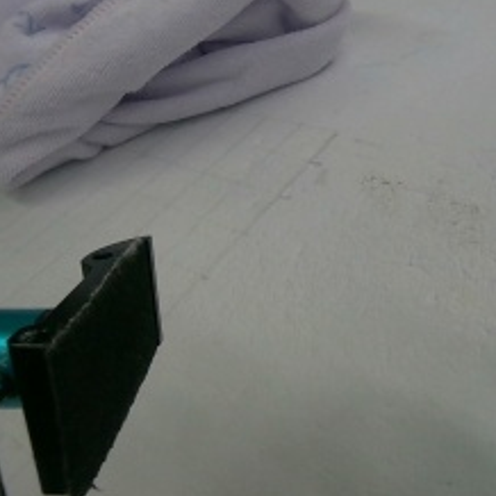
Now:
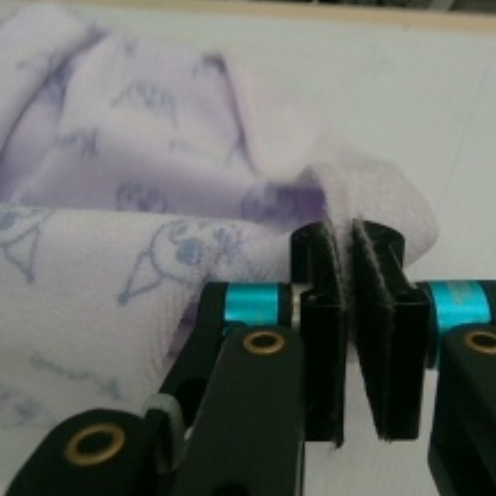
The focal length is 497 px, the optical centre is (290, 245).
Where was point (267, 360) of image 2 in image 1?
on the gripper
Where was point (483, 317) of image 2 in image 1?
on the gripper
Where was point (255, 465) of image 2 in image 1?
on the gripper
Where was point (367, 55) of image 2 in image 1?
out of view
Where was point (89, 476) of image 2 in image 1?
on the gripper
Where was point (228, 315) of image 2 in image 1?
on the gripper
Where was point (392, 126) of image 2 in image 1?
out of view
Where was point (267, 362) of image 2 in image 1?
on the gripper
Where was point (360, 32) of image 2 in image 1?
out of view
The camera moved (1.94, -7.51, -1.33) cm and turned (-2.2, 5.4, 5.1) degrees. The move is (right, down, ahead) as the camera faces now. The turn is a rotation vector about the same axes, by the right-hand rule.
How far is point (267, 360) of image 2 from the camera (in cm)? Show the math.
In image 1: it moves with the camera, so can't triangulate
Depth by eye ≈ 6.5 cm
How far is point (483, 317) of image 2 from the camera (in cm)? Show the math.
In image 1: it moves with the camera, so can't triangulate
Depth by eye ≈ 8.1 cm
